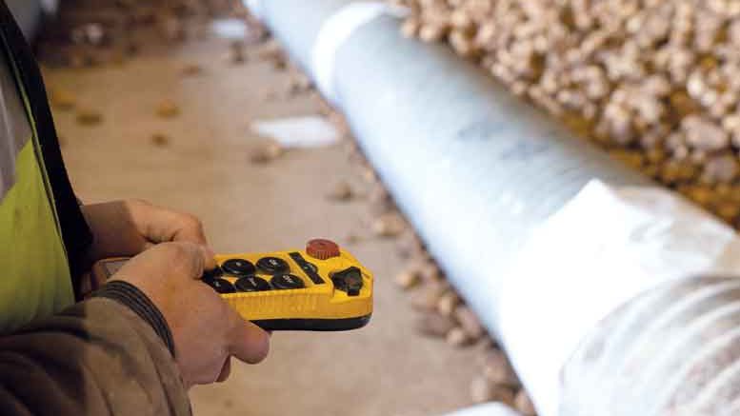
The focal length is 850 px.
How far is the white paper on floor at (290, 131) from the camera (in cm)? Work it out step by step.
Endpoints: (252, 131), (339, 131)
Actual size ≈ 23.1 cm
Size in pixels = 339 - 252 = 87 px
Distance from the camera = focal length * actual size / size in pixels = 850 * 23.1 / 87 = 225.7 cm
